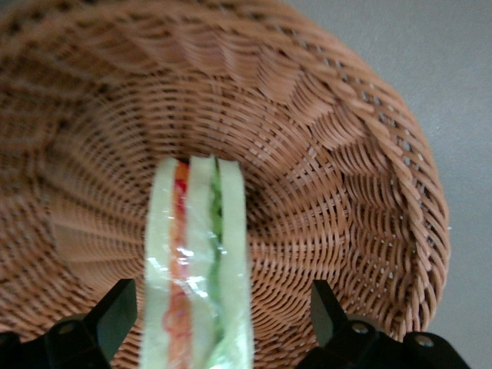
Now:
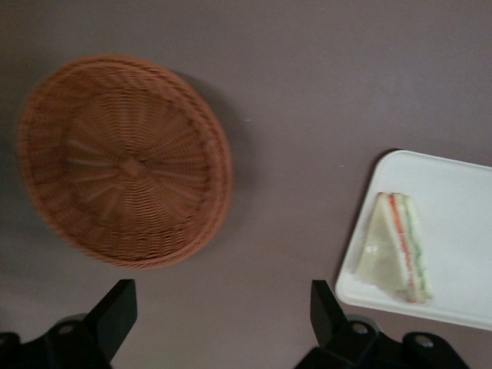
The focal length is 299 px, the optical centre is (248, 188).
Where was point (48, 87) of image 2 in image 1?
[44, 23]
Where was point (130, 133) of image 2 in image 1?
hidden
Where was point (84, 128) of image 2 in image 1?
[105, 134]
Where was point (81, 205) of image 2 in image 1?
[55, 267]
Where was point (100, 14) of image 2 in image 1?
out of view
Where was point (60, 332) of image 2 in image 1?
on the gripper
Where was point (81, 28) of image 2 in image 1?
out of view
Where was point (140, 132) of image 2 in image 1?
hidden
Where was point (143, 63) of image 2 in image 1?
[351, 61]
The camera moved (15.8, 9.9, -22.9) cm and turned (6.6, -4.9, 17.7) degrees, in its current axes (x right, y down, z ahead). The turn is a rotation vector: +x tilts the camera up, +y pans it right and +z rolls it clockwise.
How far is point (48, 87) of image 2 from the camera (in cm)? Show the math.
Match in image 1: (44, 23)
Lens distortion: small
Without the rotation = (44, 23) rotated by (-6.6, 4.9, -17.7) degrees = (56, 131)
Parallax in y = 131 - 87 = 44 px
Pixels from centre = 131 - 188 = -57 px
Depth = (focal length * move down - pixels from centre * move ahead) / parallax = (299 * 9.9 - (-57) * (-22.9)) / 44 = (2960.1 - 1305.3) / 44 = 1654.8 / 44 = 37.6 cm
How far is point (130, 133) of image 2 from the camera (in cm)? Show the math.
Match in image 1: hidden, so can't triangulate
Estimated depth ≈ 41.6 cm
